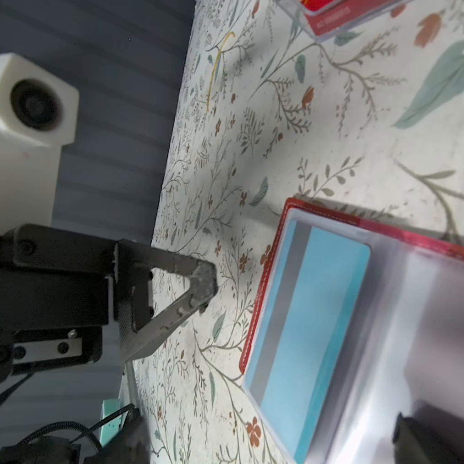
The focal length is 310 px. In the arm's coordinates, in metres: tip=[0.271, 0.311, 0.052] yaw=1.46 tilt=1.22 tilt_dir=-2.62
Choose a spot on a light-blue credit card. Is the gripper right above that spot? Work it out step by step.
Light-blue credit card: pixel (306, 324)
Spot straight below the gripper: (349, 428)
Offset right in the image: about -0.012 m
Offset up in the image: about 0.036 m
Image right, in the arm's axes = (cos(yaw), sin(yaw)) = (cos(1.46), sin(1.46)) = (0.111, 0.994)
Image up, in the arm's axes = (-sin(yaw), cos(yaw)) = (-0.994, 0.111)
Move = offset right * image right + offset up * image up = -0.012 * (0.111, 0.994) + 0.036 * (-0.994, 0.111) = (-0.037, -0.008) m
Target = tip + move = (0.271, 0.311) + (-0.037, -0.008) = (0.234, 0.303) m
Distance to move = sqrt((-0.037)^2 + (-0.008)^2) = 0.038 m
Lined up (within 0.02 m)? 0.038 >= 0.02, so no
